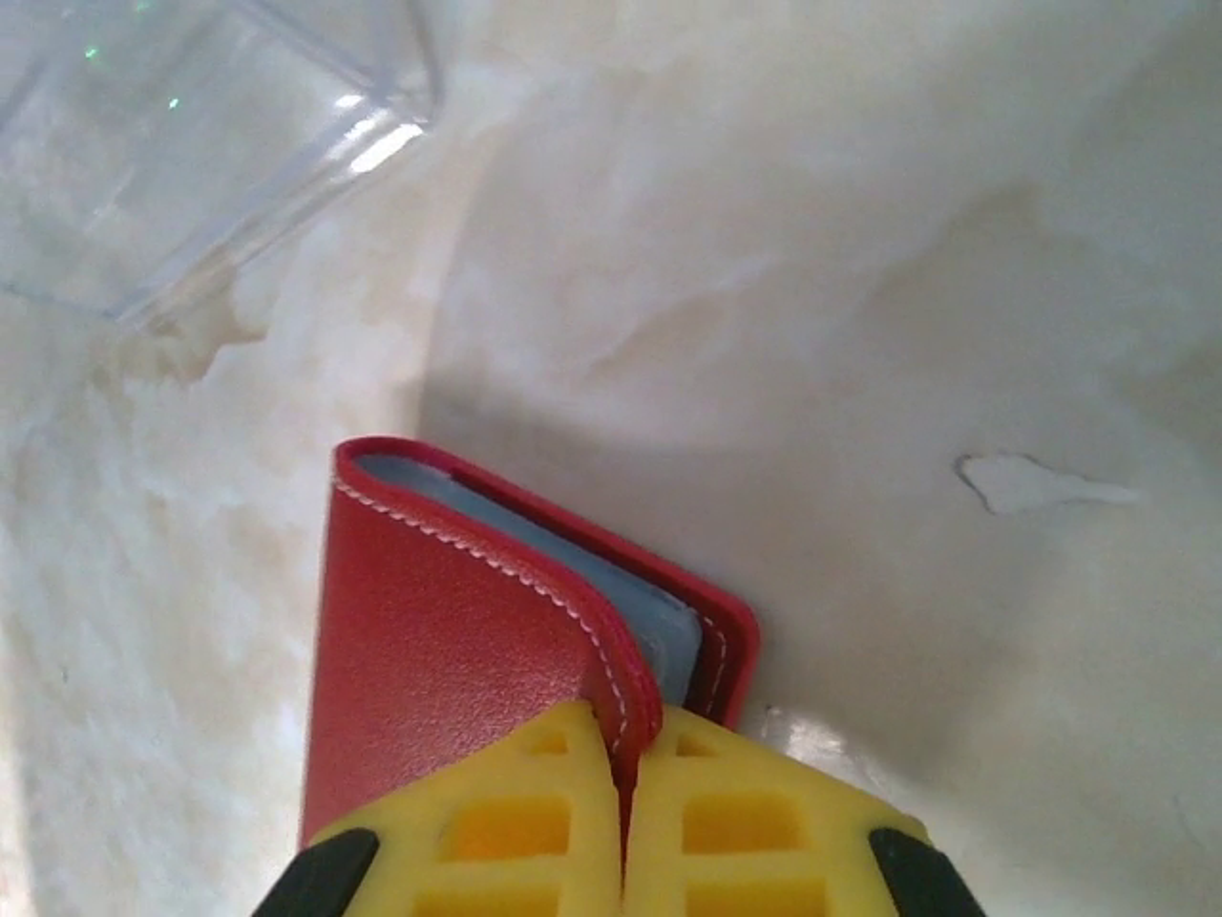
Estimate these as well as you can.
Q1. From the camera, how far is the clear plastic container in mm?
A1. 160 mm

